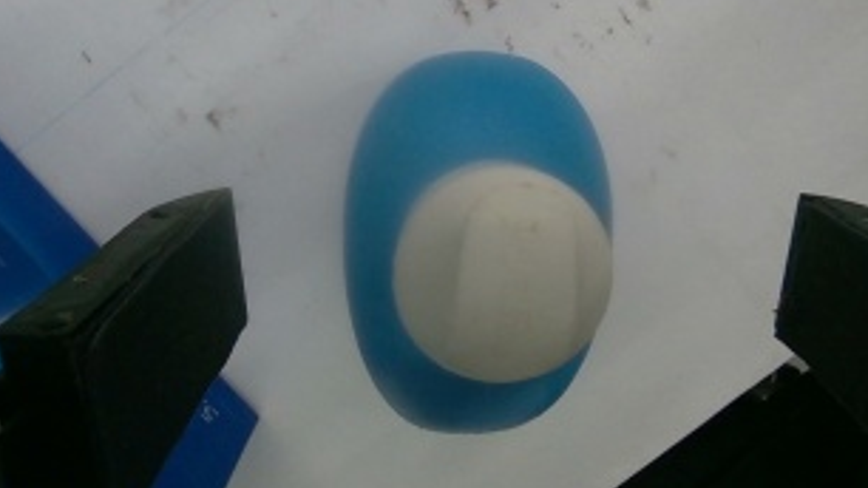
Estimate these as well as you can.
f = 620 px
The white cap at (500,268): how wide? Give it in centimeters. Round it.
Approximately 3 cm.
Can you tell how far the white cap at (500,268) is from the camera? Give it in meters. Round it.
Approximately 0.08 m.
